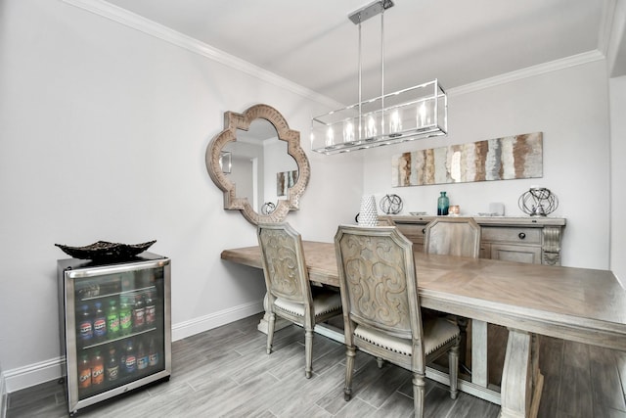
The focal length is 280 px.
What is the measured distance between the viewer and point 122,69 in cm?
216

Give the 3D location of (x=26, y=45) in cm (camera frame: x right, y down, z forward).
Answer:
(-183, -104, 180)

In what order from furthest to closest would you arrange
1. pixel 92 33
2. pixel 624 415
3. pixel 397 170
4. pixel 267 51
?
pixel 397 170 > pixel 267 51 > pixel 92 33 > pixel 624 415

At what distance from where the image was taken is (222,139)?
2662 millimetres

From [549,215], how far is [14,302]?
4.56 meters

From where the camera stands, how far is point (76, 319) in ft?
5.06

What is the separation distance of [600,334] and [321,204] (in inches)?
119

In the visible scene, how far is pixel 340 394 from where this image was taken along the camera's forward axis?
5.57 feet

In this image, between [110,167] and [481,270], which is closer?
[481,270]

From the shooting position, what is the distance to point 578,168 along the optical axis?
287 centimetres

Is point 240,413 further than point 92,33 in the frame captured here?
No

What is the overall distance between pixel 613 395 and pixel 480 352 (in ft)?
2.61

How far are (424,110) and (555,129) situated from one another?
6.64ft

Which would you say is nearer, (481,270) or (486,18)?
(481,270)

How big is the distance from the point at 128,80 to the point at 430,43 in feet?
8.60

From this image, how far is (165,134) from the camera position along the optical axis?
2.38 metres

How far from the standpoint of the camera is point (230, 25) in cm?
236

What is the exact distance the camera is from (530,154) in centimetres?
311

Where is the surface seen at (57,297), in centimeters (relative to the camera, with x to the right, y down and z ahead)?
(-170, 59, 188)

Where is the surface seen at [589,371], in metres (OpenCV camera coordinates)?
(1.83, 1.08, 1.87)

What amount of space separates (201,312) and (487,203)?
3387 millimetres

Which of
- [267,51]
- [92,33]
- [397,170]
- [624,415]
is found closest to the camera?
[624,415]

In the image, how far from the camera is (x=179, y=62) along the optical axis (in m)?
2.48
